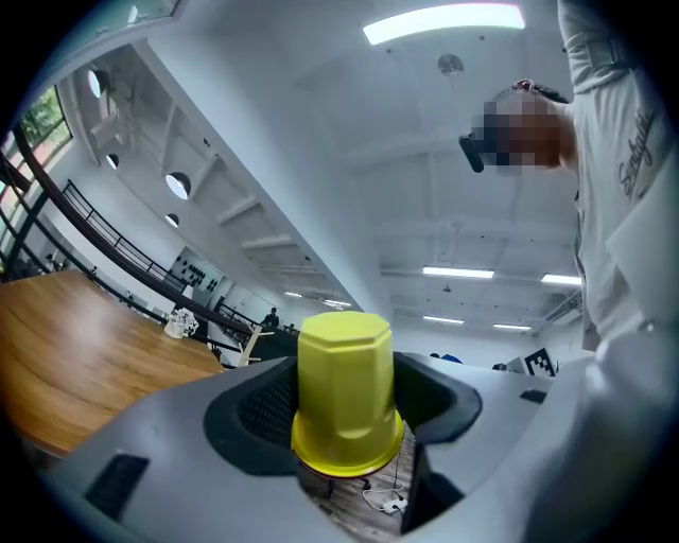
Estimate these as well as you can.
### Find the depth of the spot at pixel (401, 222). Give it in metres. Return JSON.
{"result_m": 3.033}

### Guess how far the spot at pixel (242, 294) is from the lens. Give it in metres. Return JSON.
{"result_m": 6.400}

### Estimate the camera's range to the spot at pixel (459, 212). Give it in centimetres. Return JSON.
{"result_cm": 235.9}

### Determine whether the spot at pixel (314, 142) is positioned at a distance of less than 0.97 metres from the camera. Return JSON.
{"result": false}

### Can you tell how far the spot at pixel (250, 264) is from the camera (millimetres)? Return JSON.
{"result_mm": 6820}

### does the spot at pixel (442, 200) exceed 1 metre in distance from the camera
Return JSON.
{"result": true}

